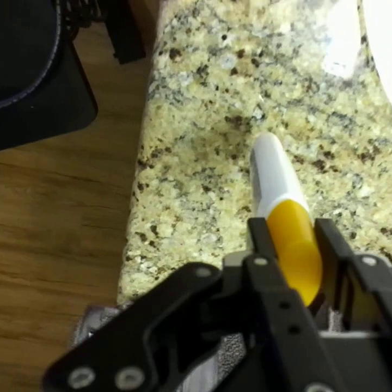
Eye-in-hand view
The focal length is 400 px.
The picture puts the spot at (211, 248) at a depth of 338 mm.
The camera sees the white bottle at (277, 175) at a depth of 203 mm.
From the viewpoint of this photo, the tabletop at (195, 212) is 323 mm away.
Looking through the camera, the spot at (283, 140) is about 293 mm away.
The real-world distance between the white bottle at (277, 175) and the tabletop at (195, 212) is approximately 129 mm.
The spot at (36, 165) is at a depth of 1335 mm.
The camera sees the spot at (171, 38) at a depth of 265 mm.
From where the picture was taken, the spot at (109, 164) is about 1326 mm away.
